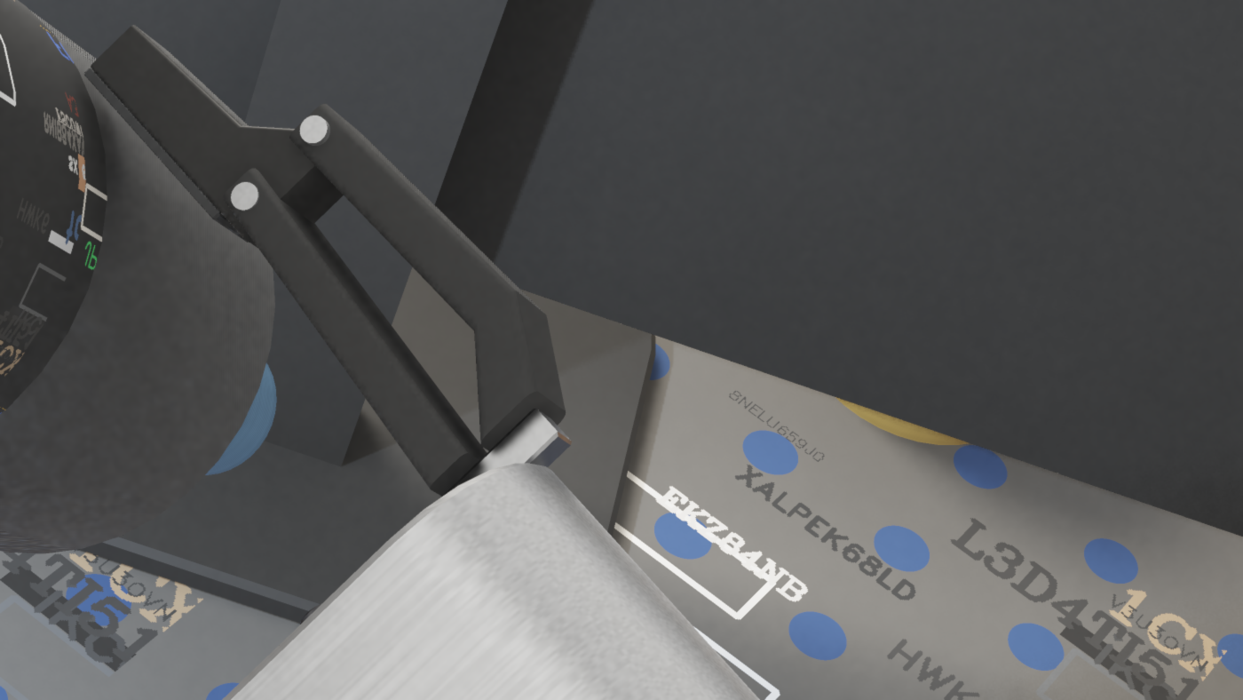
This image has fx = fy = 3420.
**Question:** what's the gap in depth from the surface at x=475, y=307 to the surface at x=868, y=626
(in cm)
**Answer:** 51 cm.

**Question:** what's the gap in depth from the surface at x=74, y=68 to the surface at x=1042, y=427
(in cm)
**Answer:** 42 cm.

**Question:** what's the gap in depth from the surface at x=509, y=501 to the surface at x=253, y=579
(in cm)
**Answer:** 45 cm.

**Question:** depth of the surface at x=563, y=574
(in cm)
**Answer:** 50 cm.

